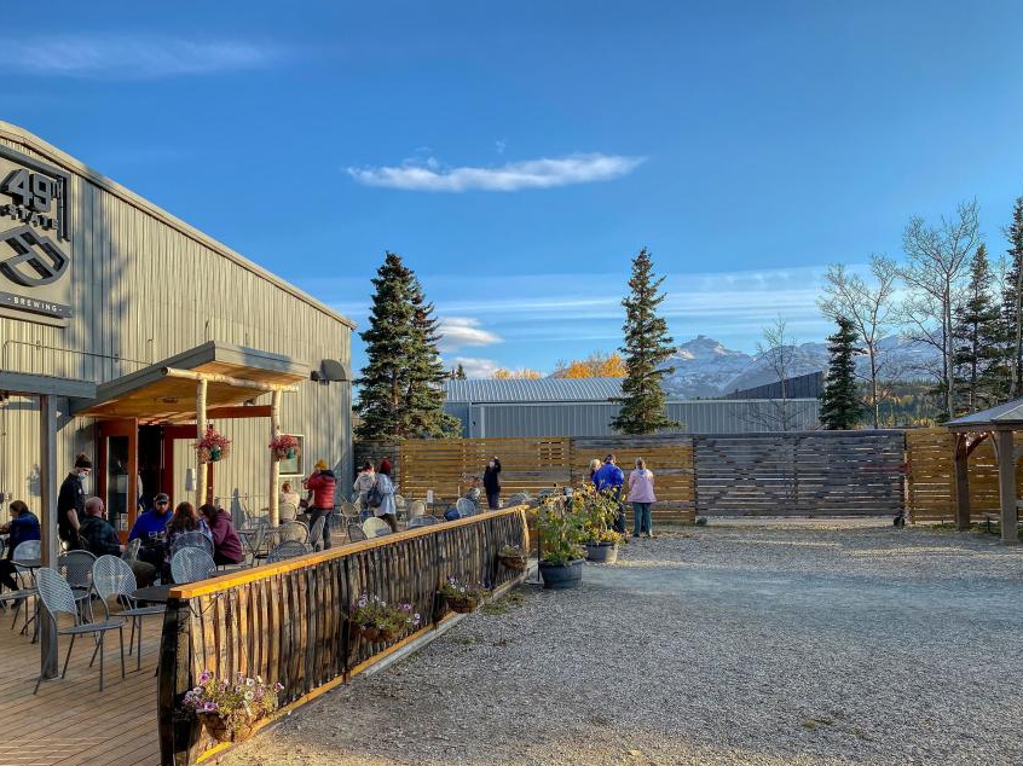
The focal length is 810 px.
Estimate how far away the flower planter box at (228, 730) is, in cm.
421.1
